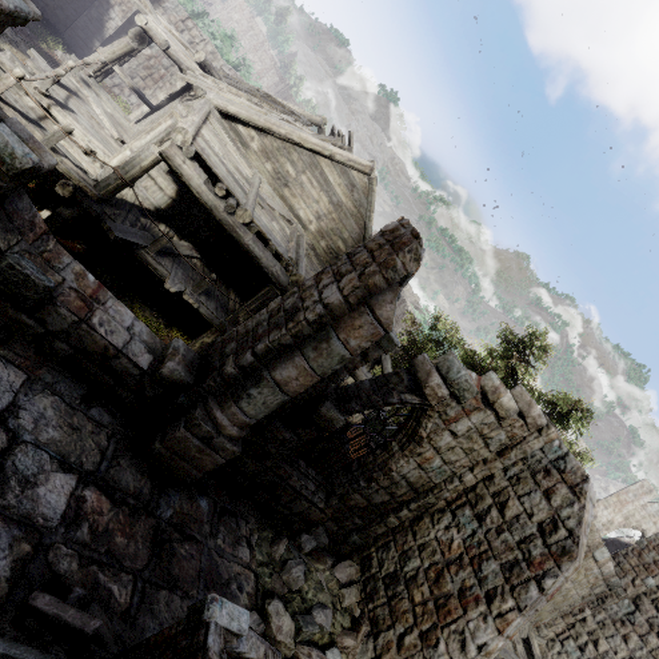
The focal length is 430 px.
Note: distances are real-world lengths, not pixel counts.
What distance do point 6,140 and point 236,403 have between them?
162 inches

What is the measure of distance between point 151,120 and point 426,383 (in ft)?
44.9

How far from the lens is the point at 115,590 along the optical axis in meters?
5.08

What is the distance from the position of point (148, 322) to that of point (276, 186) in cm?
577

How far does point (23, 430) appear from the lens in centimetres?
542

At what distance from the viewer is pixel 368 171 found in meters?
14.1

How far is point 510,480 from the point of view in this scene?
8597 millimetres

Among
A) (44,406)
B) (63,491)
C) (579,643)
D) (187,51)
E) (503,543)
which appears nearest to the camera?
(63,491)

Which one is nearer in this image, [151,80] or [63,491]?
[63,491]

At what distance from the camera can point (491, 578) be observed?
7.41 m

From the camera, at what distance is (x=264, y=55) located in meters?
71.9

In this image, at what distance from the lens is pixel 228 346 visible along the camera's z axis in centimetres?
737

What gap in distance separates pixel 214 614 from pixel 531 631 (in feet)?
50.6

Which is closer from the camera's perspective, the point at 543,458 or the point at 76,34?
the point at 543,458

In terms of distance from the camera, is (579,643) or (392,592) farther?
(579,643)

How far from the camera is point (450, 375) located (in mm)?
7872

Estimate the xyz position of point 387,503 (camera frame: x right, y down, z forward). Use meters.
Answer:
(1.34, 3.99, 9.33)

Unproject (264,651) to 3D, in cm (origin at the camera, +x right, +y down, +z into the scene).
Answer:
(-60, 305, 382)

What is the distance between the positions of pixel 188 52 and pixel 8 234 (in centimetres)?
1396

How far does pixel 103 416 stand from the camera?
665 centimetres

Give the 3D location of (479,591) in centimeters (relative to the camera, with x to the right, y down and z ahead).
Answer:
(280, 488, 736)

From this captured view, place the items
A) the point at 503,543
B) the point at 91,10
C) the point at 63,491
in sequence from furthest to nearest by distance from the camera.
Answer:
the point at 91,10 → the point at 503,543 → the point at 63,491

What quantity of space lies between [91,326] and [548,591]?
28.4 feet
